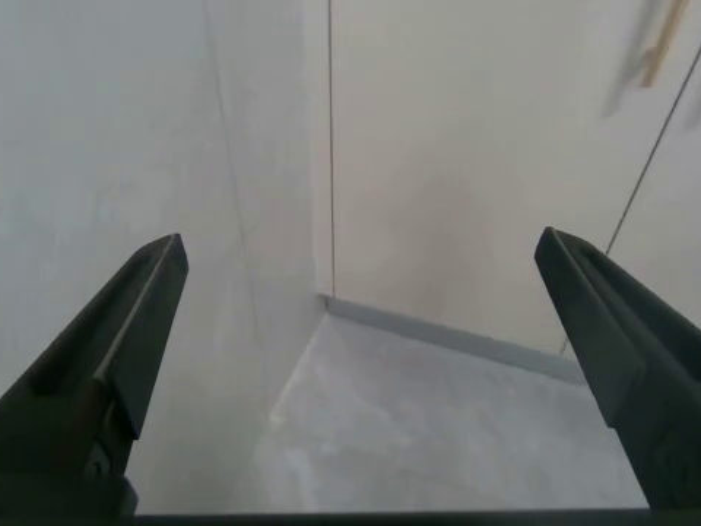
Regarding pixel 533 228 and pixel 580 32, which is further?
pixel 533 228

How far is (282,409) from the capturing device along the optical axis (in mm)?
833

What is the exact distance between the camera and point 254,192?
0.56 meters

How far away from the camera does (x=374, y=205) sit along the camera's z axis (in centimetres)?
73.4

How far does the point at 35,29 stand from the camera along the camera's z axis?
0.28m

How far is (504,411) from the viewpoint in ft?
2.73

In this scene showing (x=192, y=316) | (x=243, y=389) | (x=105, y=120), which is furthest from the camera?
(x=243, y=389)

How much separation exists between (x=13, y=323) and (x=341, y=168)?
19.33 inches

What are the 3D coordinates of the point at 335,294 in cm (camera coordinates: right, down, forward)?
(-3.0, 5.9, 88.8)

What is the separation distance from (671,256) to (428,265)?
0.33 meters

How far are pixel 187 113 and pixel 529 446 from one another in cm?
72.1

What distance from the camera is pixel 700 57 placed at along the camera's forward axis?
1.612 feet

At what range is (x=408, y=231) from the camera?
745mm

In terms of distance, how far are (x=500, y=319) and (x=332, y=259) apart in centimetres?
30.1

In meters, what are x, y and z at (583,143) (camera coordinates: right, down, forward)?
(0.279, -0.143, 0.579)

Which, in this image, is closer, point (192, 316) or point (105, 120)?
point (105, 120)

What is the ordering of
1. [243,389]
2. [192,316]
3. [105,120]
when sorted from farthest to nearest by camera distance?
[243,389], [192,316], [105,120]

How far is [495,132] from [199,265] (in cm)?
39.7

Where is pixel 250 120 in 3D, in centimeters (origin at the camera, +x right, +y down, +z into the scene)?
(-10.9, -15.4, 51.0)

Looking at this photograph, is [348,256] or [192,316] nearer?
[192,316]

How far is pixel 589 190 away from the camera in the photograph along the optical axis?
0.61m

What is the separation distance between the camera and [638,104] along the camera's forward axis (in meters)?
0.53

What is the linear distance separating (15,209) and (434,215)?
21.26 inches
